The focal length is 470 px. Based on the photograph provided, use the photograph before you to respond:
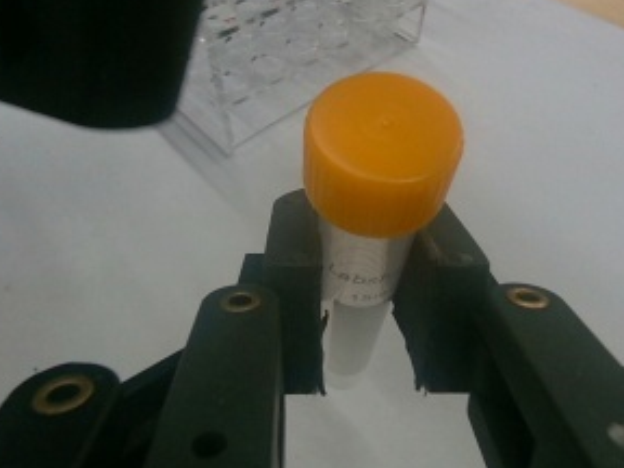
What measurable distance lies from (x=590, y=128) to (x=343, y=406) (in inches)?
8.26

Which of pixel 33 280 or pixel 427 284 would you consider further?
pixel 33 280

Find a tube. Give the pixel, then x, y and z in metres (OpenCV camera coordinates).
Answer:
[362,261], at (0.009, 0.005, 0.080)

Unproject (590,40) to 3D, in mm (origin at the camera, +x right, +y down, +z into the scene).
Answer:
(189, -131, 312)

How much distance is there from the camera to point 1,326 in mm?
200

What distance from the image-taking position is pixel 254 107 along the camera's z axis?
272mm

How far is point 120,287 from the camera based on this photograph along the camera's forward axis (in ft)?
0.69

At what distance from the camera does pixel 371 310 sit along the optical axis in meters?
0.10

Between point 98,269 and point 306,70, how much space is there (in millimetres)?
153

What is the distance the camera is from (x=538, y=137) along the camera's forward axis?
0.851ft

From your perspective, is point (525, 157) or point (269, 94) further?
point (269, 94)

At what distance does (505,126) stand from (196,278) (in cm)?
18.9

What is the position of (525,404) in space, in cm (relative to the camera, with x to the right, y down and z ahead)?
(2.7, 2.2, 5.9)

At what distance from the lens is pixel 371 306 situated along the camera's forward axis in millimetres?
94

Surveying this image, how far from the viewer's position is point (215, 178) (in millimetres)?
246

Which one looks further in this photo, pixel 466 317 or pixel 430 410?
pixel 430 410

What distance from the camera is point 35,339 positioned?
19.6 centimetres

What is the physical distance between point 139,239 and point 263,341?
0.18m
